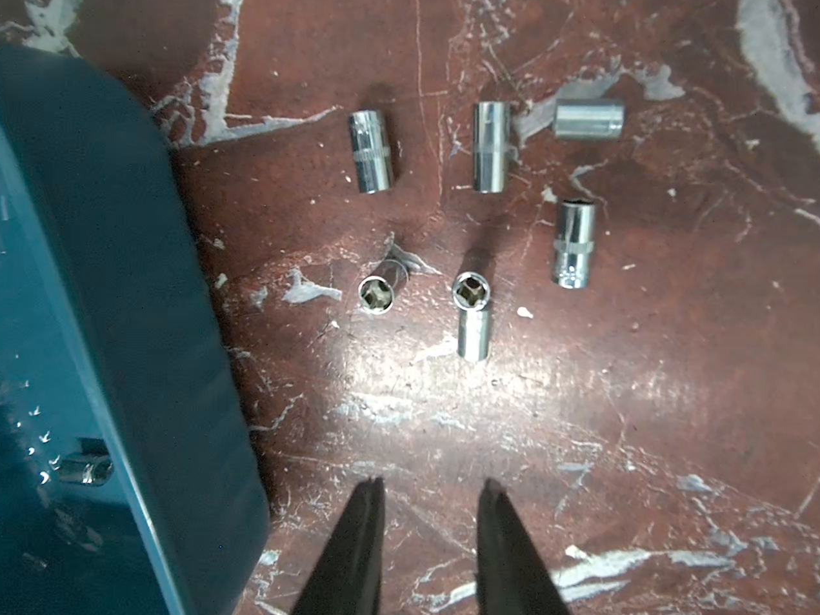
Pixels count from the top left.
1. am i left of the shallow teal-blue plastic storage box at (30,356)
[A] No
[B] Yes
A
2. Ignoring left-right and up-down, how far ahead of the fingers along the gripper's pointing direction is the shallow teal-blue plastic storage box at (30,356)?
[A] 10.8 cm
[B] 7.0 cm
A
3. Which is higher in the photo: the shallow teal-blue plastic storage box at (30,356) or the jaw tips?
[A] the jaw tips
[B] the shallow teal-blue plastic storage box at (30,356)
B
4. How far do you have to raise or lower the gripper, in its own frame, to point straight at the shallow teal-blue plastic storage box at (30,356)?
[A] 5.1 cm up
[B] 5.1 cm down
B
